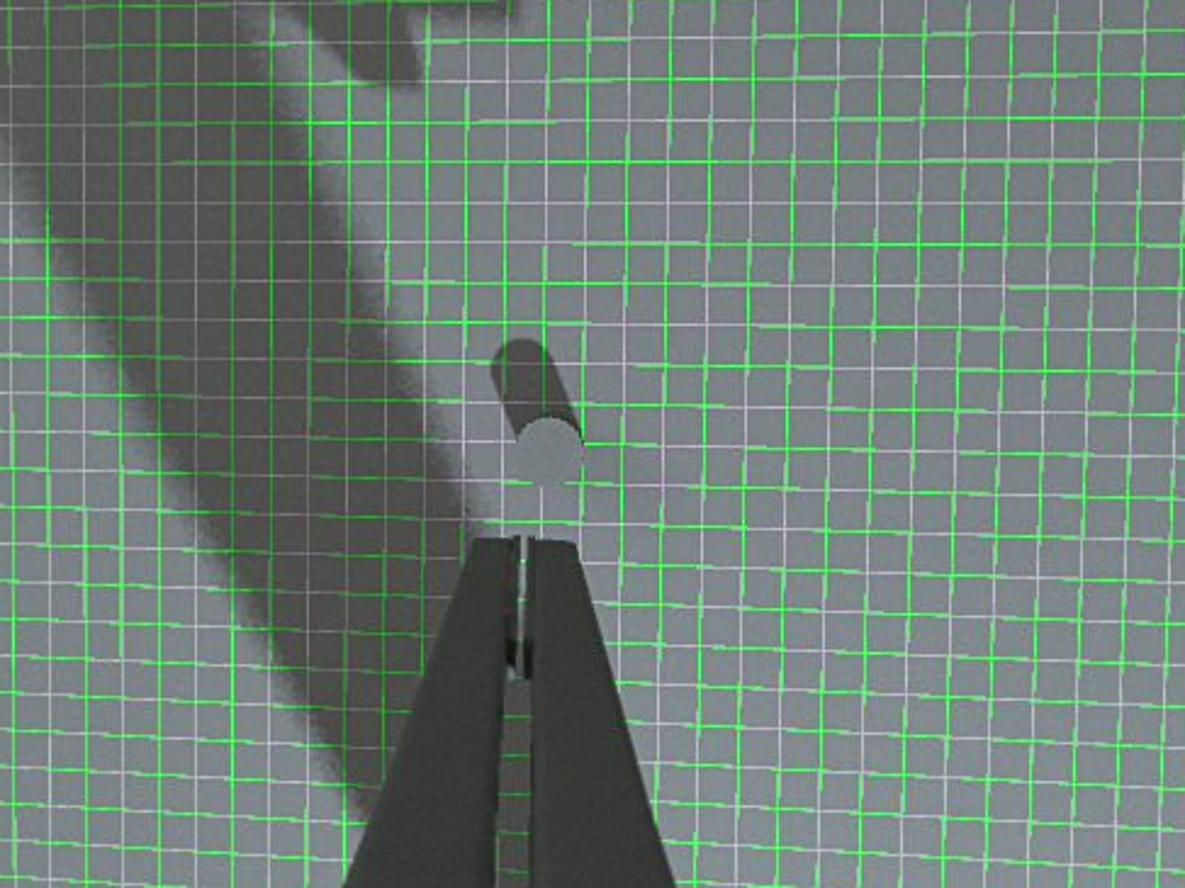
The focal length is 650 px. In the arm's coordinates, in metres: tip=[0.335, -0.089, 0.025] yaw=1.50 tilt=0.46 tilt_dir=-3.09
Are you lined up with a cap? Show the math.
Cap: pixel (551, 448)
Spot straight below the gripper: (545, 460)
Offset right in the picture ≈ 0.002 m
Offset up in the picture ≈ 0.004 m
Picture right, in the arm's axes = (cos(yaw), sin(yaw)) = (cos(1.50), sin(1.50)) = (0.071, 0.997)
Picture up, in the arm's axes = (-sin(yaw), cos(yaw)) = (-0.997, 0.071)
Move = offset right × picture right + offset up × picture up = 0.002 × (0.071, 0.997) + 0.004 × (-0.997, 0.071) = (-0.004, 0.002) m
New position = tip + move = (0.335, -0.089) + (-0.004, 0.002) = (0.331, -0.087) m
Distance to move = √((-0.004)² + 0.002²) = 0.004 m
Lined up (within 0.02 m)? 0.004 < 0.02, so yes
